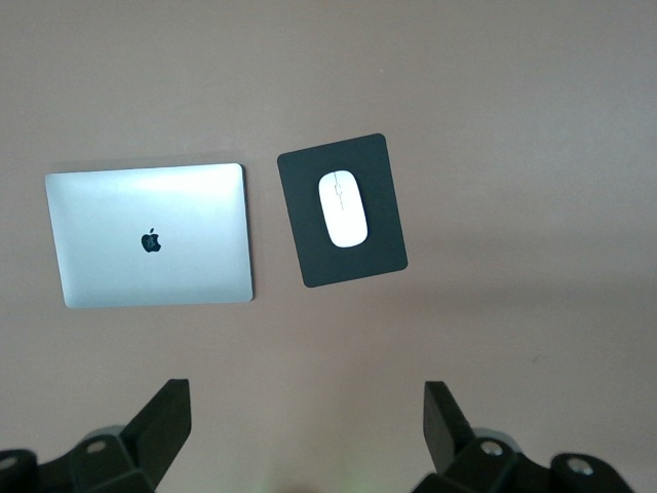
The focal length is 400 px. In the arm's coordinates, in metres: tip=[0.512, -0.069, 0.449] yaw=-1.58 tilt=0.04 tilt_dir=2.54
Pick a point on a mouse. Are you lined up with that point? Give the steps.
Mouse: pixel (341, 199)
Going straight down, the gripper lands at: (332, 255)
Offset right in the picture ≈ 0.014 m
Offset up in the picture ≈ 0.084 m
Picture right, in the arm's axes = (cos(yaw), sin(yaw)) = (cos(-1.58), sin(-1.58)) = (-0.009, -1.000)
Picture up, in the arm's axes = (-sin(yaw), cos(yaw)) = (1.000, -0.009)
Move = offset right * picture right + offset up * picture up = 0.014 * (-0.009, -1.000) + 0.084 * (1.000, -0.009) = (0.084, -0.015) m
Goal = tip + move = (0.512, -0.069) + (0.084, -0.015) = (0.596, -0.084) m
Length of the move = sqrt(0.084^2 + (-0.015)^2) = 0.085 m
Lined up (within 0.02 m)? 0.085 >= 0.02, so no
